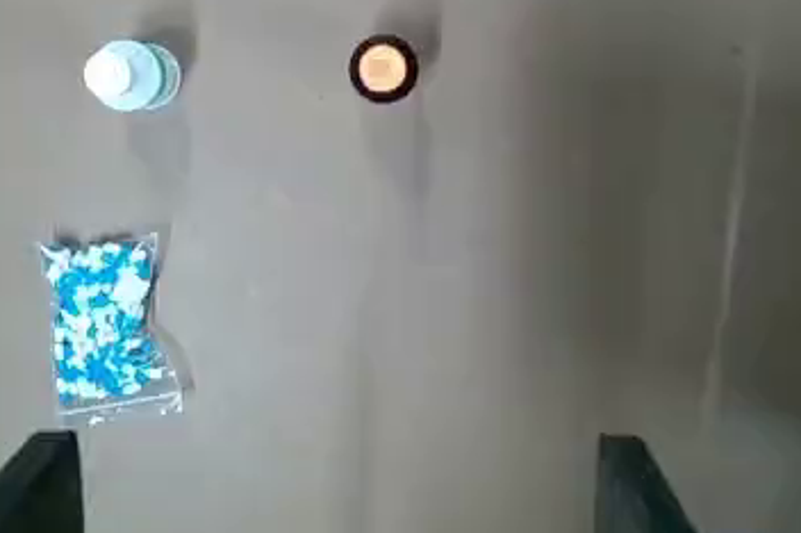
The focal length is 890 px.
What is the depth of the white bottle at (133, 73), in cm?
57.6
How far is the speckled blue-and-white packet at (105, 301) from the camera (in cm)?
67.0
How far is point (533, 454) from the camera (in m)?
0.662
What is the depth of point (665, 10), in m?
0.634
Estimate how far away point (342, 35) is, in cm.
63.7
